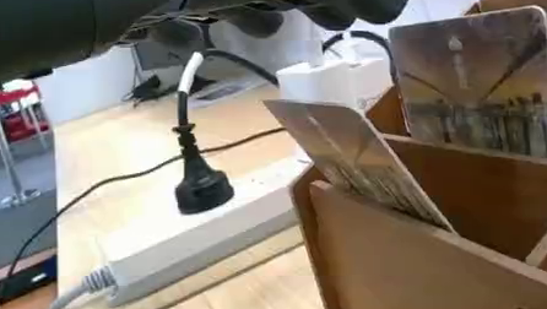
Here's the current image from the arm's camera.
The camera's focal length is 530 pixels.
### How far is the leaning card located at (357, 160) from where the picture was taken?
It's roughly 13.5 cm from the lens.

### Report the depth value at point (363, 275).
Close to 16.3 cm.

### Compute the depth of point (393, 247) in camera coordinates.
14.0 cm, roughly.

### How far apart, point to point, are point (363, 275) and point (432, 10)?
Around 60.2 cm.

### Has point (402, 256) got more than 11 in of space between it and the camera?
nope

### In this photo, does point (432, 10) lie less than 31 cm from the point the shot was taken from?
nope

